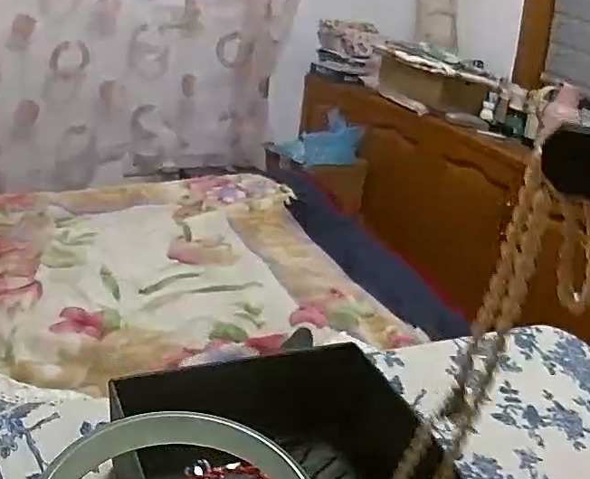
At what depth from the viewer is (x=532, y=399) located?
0.369 m

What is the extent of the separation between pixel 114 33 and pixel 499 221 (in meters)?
1.415

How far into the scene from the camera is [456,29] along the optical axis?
2099 millimetres

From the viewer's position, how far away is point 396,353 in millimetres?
381

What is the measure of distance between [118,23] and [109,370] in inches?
60.86

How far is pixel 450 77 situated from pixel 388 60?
0.267m

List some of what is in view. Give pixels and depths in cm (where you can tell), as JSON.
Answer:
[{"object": "black box", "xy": [395, 406], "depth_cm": 25.3}, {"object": "beaded strand", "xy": [503, 278]}]

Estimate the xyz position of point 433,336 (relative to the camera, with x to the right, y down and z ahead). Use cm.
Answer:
(25.3, 16.3, 97.6)

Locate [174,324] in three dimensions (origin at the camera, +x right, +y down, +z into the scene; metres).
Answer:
(-0.190, 0.132, 0.854)

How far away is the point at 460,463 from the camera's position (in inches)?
11.69

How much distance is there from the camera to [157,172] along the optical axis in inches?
84.79

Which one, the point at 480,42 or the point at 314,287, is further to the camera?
the point at 480,42

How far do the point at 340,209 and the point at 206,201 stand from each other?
34.1cm

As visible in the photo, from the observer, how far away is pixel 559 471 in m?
0.306

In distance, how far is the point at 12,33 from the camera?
1662 mm

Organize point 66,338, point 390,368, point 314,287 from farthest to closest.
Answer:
point 314,287 → point 66,338 → point 390,368

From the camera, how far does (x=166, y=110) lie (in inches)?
81.24

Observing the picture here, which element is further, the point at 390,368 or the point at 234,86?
the point at 234,86
